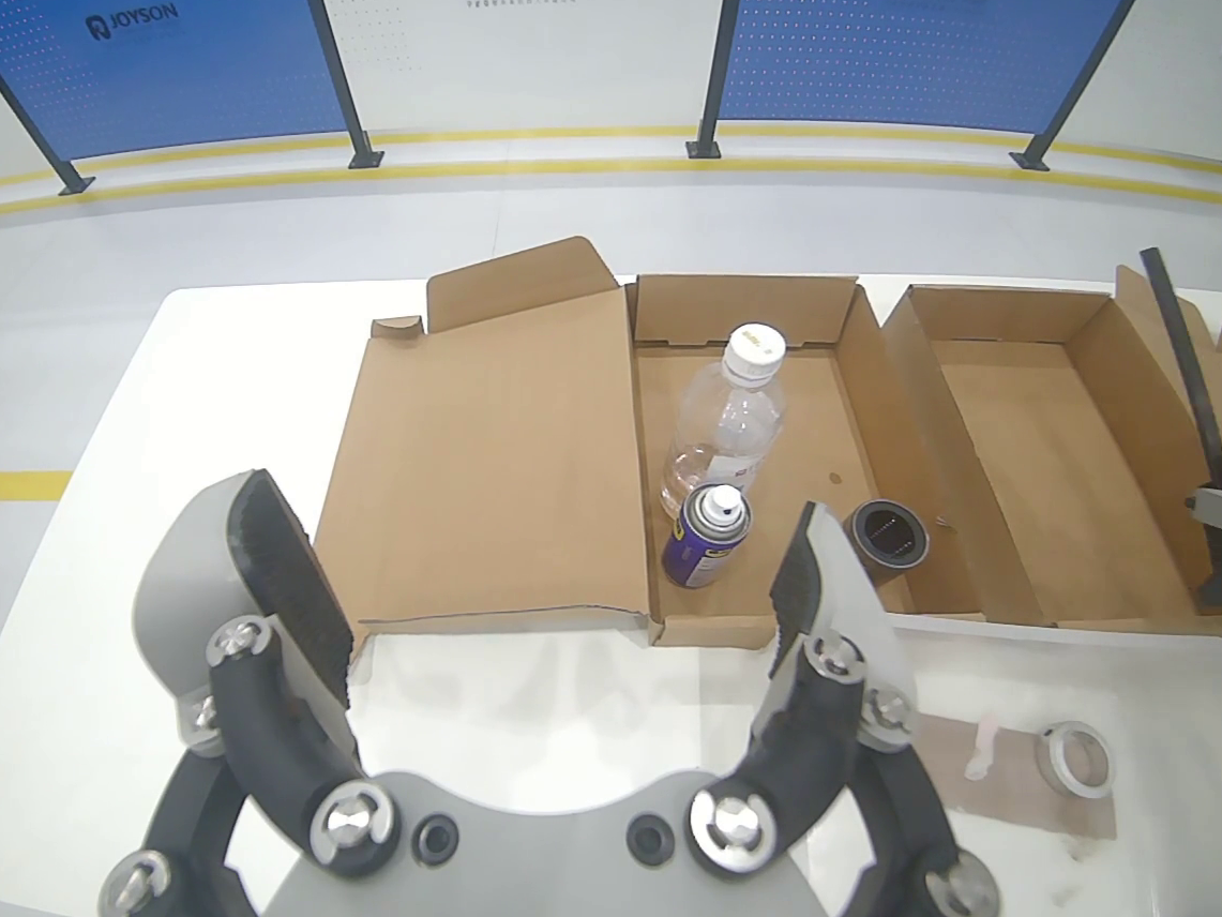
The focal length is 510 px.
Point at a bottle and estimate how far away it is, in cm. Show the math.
Position in the image: (730, 418)
Edge pixels: (680, 411), (775, 436)
Span in pixels = √((775 - 680)² + (436 - 411)²) = 98 px
Real span ≈ 5.9 cm
Depth = focal length · real span / span in pixels = 510 · 5.9 / 98 = 30.7 cm
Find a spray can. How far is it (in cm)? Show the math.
Position in the image: (711, 524)
Edge pixels: (676, 519), (732, 550)
Span in pixels = √((732 - 676)² + (550 - 519)²) = 64 px
Real span ≈ 3.9 cm
Depth = focal length · real span / span in pixels = 510 · 3.9 / 64 = 31.1 cm
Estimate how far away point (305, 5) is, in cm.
177.1
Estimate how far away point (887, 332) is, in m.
0.486
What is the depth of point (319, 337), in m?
0.547
